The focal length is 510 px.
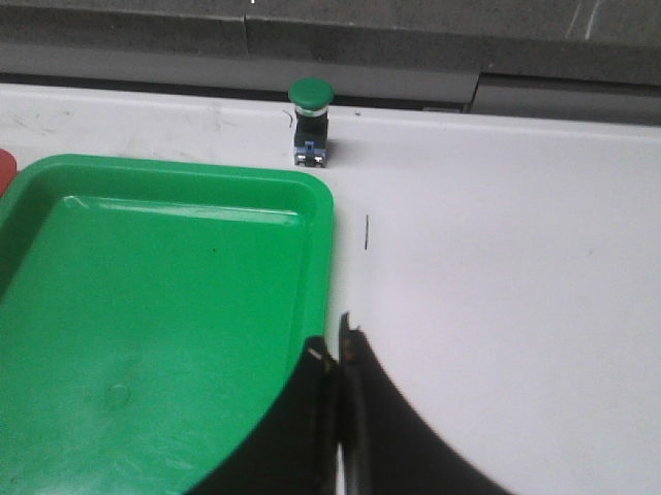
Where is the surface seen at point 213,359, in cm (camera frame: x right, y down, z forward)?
(-8.0, 8.7, 35.8)

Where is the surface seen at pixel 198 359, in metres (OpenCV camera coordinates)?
(-0.090, 0.087, 0.357)

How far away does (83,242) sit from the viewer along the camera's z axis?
0.41m

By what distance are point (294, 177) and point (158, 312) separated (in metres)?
0.15

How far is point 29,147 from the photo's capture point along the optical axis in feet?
1.57

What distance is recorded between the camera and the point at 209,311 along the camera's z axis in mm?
379

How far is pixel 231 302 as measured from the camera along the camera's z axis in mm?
385

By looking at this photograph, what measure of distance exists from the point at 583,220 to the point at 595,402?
16.7cm

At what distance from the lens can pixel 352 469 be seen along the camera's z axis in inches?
2.61

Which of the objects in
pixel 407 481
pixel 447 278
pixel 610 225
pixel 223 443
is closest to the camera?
pixel 407 481

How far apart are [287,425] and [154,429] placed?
28.9 centimetres

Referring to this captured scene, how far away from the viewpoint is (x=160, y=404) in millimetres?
338

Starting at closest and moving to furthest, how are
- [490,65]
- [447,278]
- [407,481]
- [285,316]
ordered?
1. [407,481]
2. [285,316]
3. [447,278]
4. [490,65]

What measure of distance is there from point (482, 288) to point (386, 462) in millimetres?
357

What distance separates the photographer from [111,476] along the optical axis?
0.31m

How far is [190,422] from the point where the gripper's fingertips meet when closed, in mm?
251

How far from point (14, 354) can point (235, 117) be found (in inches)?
11.33

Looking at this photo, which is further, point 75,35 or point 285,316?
point 75,35

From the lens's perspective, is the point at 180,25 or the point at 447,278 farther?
the point at 180,25

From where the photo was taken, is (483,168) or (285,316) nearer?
(285,316)

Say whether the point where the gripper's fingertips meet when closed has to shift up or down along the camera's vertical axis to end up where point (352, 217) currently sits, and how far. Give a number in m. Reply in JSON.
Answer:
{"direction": "up", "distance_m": 0.048}

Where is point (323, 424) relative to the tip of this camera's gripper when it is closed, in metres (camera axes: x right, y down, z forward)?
(-0.004, -0.003, -0.039)

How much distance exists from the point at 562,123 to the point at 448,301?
26.0cm

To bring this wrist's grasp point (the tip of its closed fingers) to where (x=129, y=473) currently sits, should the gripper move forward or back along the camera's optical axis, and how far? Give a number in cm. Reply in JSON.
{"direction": "forward", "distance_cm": 19.6}

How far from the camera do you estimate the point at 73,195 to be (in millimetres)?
439

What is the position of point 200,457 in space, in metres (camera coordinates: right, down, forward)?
(-0.079, 0.139, 0.320)

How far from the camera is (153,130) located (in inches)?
19.70
